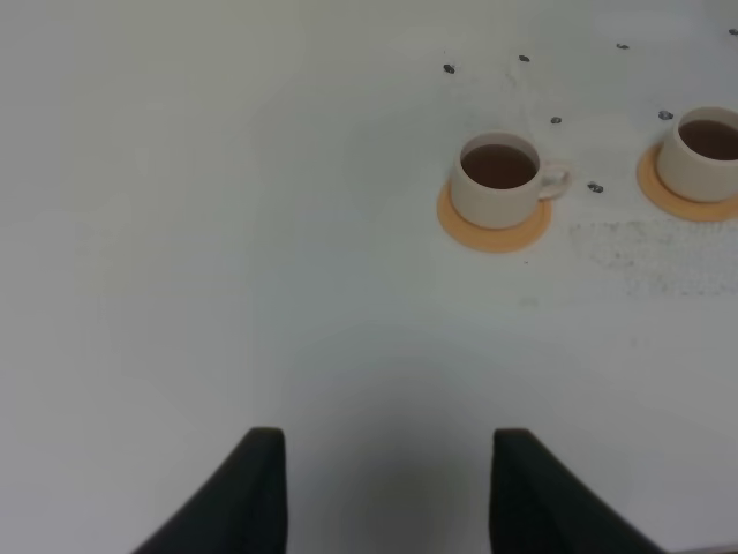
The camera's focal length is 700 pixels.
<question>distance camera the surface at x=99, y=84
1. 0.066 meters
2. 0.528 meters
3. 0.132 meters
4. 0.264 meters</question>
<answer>2</answer>
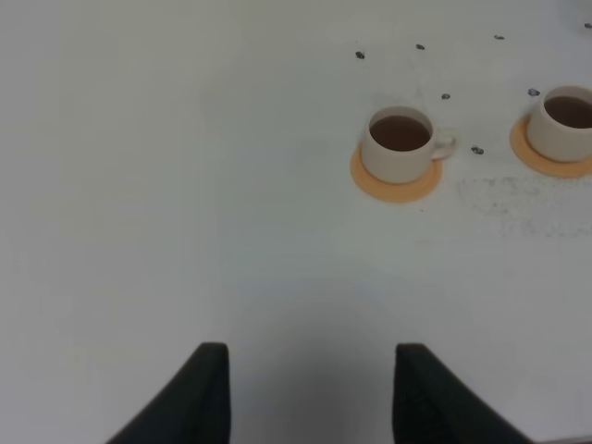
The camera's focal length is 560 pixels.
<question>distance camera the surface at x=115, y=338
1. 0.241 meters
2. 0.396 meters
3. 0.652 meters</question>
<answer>2</answer>
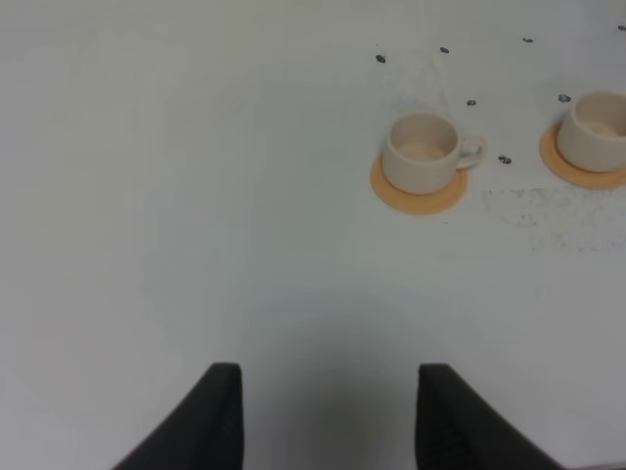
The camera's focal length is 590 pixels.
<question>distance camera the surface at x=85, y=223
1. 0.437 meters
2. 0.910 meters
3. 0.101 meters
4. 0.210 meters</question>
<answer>1</answer>
